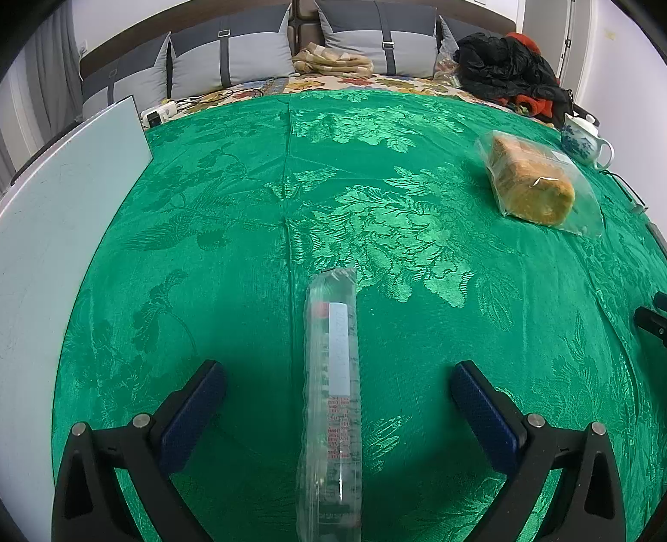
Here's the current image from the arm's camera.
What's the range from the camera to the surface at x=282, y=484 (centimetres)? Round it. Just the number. 8
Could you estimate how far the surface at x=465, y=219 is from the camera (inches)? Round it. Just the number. 7
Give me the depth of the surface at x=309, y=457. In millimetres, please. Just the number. 73
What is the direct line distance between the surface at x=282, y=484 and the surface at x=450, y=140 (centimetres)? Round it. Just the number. 35
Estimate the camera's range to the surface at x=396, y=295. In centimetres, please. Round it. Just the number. 13
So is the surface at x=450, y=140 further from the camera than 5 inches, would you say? yes
